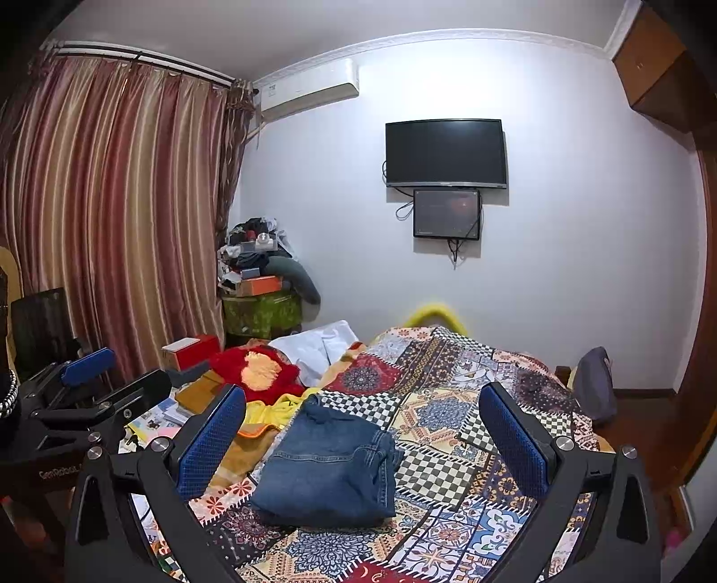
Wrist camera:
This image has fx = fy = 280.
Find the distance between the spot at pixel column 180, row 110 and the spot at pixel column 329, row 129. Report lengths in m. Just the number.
1.20

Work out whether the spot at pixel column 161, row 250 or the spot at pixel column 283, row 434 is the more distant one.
spot at pixel column 161, row 250

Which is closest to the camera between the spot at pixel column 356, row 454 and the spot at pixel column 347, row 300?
spot at pixel column 356, row 454

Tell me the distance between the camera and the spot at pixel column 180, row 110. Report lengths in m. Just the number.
1.35

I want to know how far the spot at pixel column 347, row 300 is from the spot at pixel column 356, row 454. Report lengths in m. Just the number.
1.61

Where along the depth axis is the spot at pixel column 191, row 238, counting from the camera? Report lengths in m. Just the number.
1.66

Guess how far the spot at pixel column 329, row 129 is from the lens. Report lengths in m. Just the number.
1.76

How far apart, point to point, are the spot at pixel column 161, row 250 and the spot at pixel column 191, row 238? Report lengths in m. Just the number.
0.25

